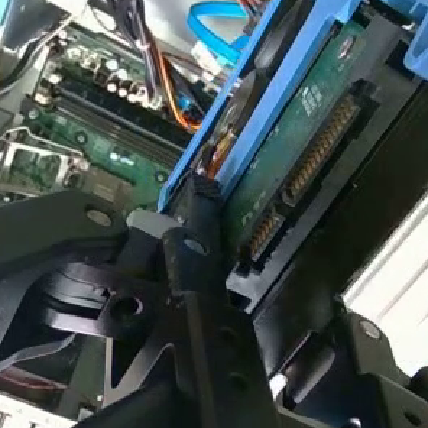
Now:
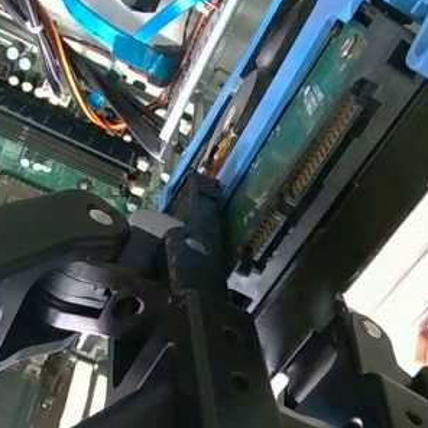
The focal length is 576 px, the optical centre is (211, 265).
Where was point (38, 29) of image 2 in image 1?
[146, 47]
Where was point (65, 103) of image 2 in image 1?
[155, 106]
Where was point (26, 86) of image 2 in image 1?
[122, 92]
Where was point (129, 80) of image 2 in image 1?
[213, 88]
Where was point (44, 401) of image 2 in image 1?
hidden
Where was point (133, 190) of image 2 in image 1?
hidden
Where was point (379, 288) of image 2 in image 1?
[408, 272]
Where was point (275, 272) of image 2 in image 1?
moved
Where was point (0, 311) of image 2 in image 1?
on the gripper
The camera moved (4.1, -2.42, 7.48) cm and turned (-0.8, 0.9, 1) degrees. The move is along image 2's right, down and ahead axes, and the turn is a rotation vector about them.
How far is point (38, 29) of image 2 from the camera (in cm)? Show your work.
Same point in image 1: (146, 47)
Lens distortion: small
With the camera's turn undone = (146, 47) rotated by (0.8, -0.9, -1) degrees = (133, 39)
Parallax in x = 133 − 38 = 95 px
Pixels from centre = 133 − 211 = -78 px
Depth = (focal length × move right − pixels from centre × move ahead) / parallax = (576 × 4.1 − (-78) × 7.48) / 95 = (2361.6 − (-583.44)) / 95 = 2945.04 / 95 = 31.0 cm
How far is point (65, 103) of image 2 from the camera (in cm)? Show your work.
Same point in image 1: (155, 106)
Lens distortion: small
With the camera's turn undone = (155, 106) rotated by (0.8, -0.9, -1) degrees = (143, 98)
Parallax in x = 143 − 65 = 78 px
Pixels from centre = 143 − 211 = -68 px
Depth = (focal length × move right − pixels from centre × move ahead) / parallax = (576 × 4.1 − (-68) × 7.48) / 78 = (2361.6 − (-508.64)) / 78 = 2870.24 / 78 = 36.8 cm
